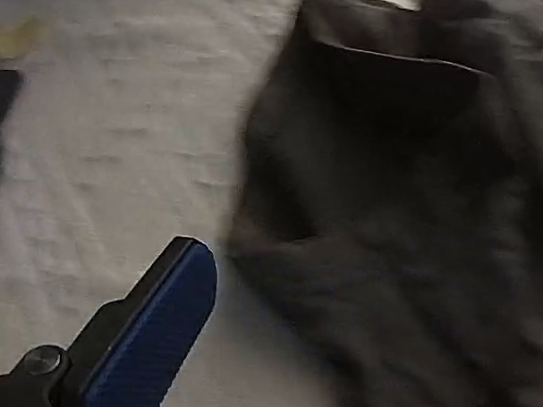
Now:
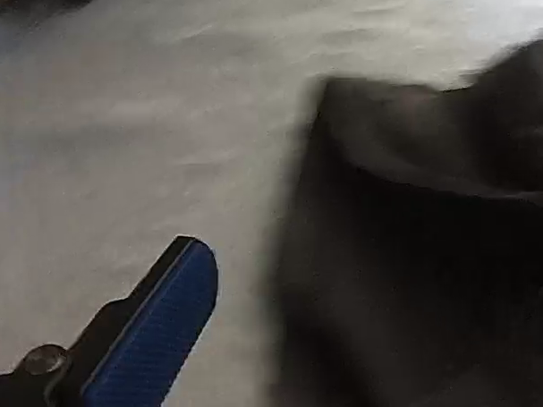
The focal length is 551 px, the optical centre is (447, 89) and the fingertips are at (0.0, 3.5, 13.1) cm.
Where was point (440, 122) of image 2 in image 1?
[396, 28]
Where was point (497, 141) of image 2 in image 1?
[436, 40]
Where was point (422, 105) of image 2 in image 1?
[384, 14]
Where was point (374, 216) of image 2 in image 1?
[328, 80]
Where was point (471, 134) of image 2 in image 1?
[418, 38]
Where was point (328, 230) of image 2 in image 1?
[293, 93]
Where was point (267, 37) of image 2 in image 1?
out of view
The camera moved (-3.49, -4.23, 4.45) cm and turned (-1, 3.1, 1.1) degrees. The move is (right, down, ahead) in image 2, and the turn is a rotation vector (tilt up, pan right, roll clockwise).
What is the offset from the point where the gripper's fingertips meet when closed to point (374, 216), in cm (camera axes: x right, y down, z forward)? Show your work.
Same point in image 1: (328, 80)
Lens distortion: small
With the camera's turn undone = (328, 80) rotated by (1, -3.1, -1.1) degrees = (296, 73)
Disparity in y = 73 - 216 = -143 px
Pixels from centre = 73 - 89 = -16 px
Depth = (focal length × move down - pixels from centre × move ahead) / disparity = (551 × (-4.23) - (-16) × 4.45) / (-143) = (-2330.73 - (-71.2)) / (-143) = -2259.53 / (-143) = 15.8 cm
Right of the camera = (x - centre x) × depth / focal length = (374 - 447) × 15.8 / 551 = -2.1 cm
Down from the camera = (y - centre y) × depth / focal length = (216 - 89) × 15.8 / 551 = 3.6 cm
Offset = (right, down, depth) - fingertips = (-2.1, 3.6, 15.8) - (0.0, 3.5, 13.1) = (-2.1, 0.1, 2.7) cm
Between the fingers? no
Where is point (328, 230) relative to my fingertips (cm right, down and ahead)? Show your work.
Same point in image 1: (293, 93)
Lens distortion: small
With the camera's turn undone = (293, 93) rotated by (1, -3.1, -1.1) degrees = (260, 87)
Disparity in y = 87 - 230 = -143 px
Pixels from centre = 87 - 89 = -2 px
Depth = (focal length × move down - pixels from centre × move ahead) / disparity = (551 × (-4.23) - (-2) × 4.45) / (-143) = (-2330.73 - (-8.9)) / (-143) = -2321.83 / (-143) = 16.2 cm
Right of the camera ≈ -3.6 cm
Down from the camera ≈ 4.3 cm
Offset = (right, down, depth) - fingertips = (-3.6, 4.3, 16.2) - (0.0, 3.5, 13.1) = (-3.6, 0.8, 3.1) cm
Between the fingers? no
